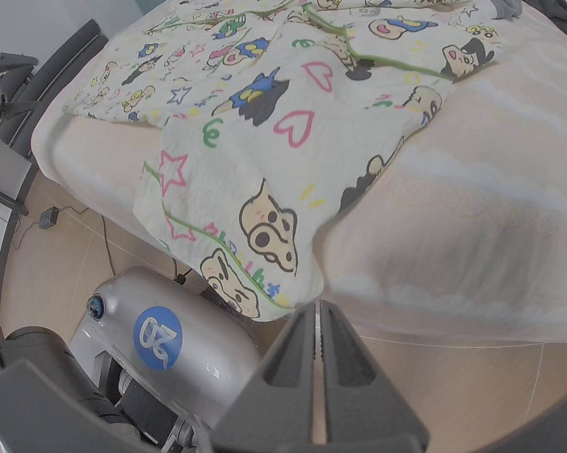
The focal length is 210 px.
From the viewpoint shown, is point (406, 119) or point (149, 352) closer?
point (406, 119)

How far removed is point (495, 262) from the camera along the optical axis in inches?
3.04

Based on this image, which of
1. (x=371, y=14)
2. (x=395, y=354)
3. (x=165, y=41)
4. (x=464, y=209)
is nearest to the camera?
(x=464, y=209)

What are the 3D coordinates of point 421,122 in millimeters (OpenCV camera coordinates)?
(82, -61, 101)

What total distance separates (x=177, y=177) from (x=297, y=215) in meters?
0.08

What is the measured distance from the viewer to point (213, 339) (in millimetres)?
279

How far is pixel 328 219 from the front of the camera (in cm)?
10.3

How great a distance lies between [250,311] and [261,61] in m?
0.18

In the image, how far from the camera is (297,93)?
116mm

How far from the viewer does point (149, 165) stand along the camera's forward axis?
134 mm

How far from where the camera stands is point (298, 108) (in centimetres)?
11.5

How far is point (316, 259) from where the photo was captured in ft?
0.35

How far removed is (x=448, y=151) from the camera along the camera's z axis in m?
0.09

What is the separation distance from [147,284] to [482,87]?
0.49 metres

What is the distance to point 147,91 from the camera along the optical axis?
7.22 inches

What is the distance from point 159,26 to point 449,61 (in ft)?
1.60

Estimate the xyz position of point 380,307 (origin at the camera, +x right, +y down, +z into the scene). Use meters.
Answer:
(0.053, 0.047, 0.110)

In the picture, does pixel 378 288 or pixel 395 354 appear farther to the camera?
pixel 395 354

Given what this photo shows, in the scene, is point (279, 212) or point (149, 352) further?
point (149, 352)

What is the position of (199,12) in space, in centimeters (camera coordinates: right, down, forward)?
(-16.1, -35.6, 24.5)

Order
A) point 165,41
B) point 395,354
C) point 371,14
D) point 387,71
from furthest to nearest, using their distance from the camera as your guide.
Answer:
1. point 395,354
2. point 165,41
3. point 371,14
4. point 387,71

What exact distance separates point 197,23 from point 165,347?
0.48 m

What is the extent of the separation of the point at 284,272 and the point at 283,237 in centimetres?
1.7
